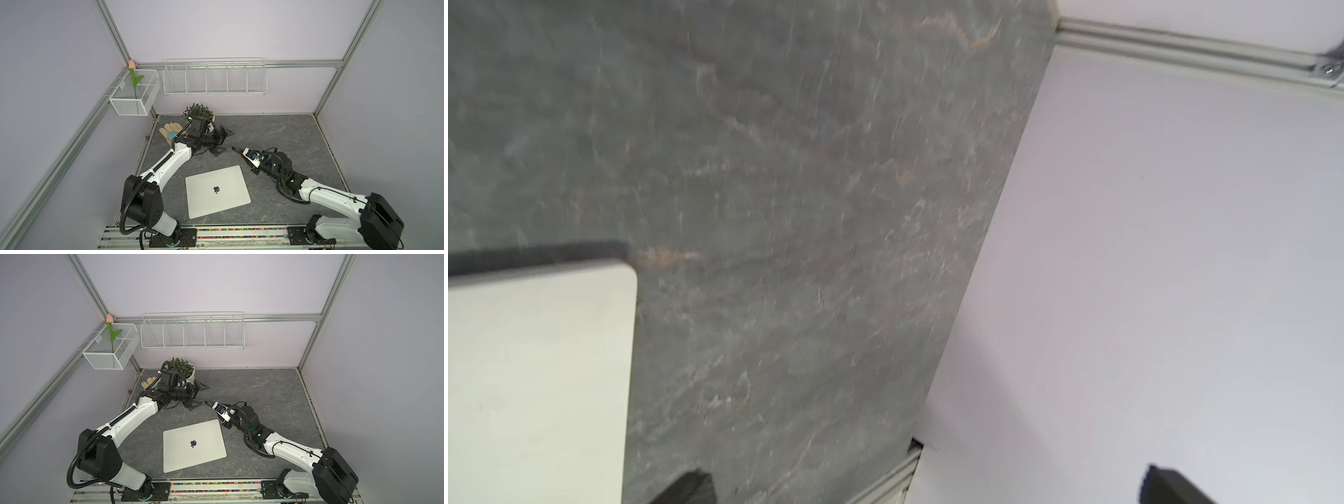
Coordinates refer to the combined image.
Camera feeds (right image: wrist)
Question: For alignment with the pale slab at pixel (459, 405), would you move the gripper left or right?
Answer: Left.

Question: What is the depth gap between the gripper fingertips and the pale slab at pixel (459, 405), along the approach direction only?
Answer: 7.5 centimetres.

